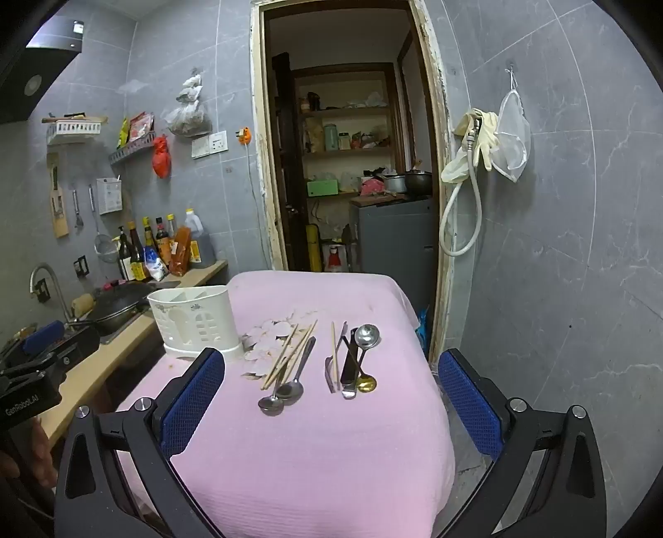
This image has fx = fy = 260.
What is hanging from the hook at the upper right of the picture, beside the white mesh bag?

It is a pair of pale rubber gloves, with a white hose looped below them.

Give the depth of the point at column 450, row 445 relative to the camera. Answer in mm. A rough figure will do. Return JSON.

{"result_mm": 231}

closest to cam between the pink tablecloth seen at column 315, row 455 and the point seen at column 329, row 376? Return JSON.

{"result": "pink tablecloth"}

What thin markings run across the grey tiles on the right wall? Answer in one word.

Veins

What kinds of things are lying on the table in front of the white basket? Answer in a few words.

Spoons, a ladle, chopsticks and other utensils

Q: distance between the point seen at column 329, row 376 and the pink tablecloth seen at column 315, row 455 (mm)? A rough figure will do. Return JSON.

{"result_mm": 144}

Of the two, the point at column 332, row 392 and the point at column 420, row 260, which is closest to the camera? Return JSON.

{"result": "point at column 332, row 392"}

